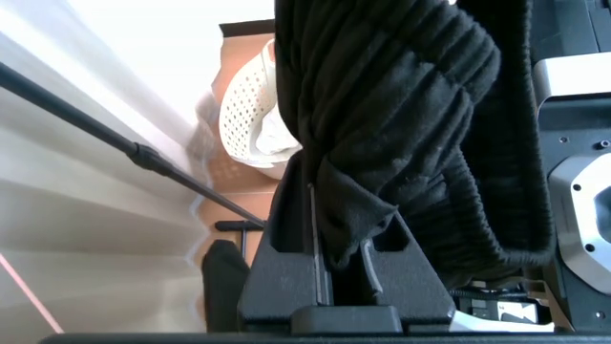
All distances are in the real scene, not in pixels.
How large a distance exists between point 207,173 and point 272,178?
1.004 feet

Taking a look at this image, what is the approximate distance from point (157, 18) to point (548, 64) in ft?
3.64

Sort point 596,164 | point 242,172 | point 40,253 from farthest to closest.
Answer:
point 242,172 > point 40,253 > point 596,164

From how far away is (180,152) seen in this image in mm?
1195

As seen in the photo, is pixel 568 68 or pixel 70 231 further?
pixel 70 231

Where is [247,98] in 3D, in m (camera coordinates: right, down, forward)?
(-0.231, -0.314, 1.281)

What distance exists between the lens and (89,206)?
0.74 meters

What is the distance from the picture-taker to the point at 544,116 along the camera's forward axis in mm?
364

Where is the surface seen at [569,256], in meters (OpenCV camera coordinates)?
(0.269, 0.082, 0.313)

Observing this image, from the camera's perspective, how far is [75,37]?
70.8 cm

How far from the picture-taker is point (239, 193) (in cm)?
139.2

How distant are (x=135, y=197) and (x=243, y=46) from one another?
1.04m

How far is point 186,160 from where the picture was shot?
1223 mm

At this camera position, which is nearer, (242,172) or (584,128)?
(584,128)

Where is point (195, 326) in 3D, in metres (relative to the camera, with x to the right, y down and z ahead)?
(-0.438, 0.608, 1.249)

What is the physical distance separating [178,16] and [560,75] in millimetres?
1250

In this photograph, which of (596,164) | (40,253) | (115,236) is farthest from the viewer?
(115,236)

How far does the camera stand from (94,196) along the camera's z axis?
75.2cm

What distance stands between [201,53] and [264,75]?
38.4 centimetres

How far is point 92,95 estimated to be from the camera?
2.406 ft

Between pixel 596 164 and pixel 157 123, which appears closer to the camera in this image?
pixel 596 164

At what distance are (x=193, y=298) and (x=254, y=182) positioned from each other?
1.738 feet

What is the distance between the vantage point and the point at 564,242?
32.4 cm
